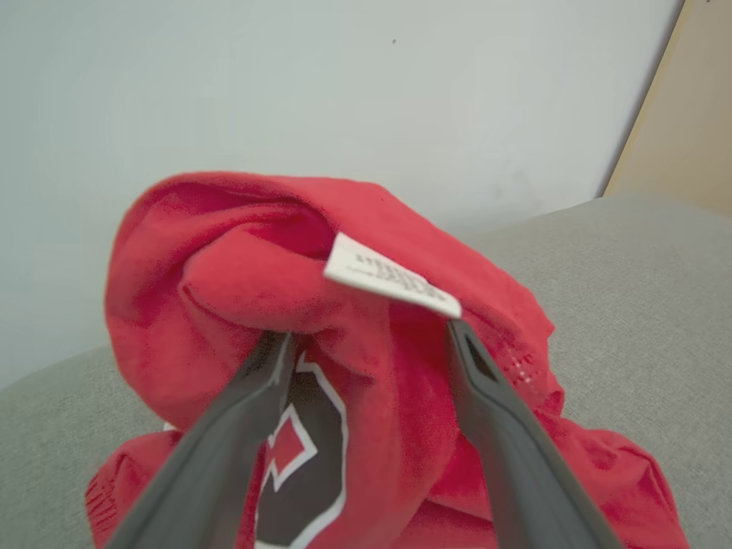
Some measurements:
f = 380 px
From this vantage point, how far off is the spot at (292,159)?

50.9 cm

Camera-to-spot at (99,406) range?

21.8 cm

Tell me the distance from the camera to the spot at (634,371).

23.4 cm

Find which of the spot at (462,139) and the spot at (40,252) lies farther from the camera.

the spot at (462,139)

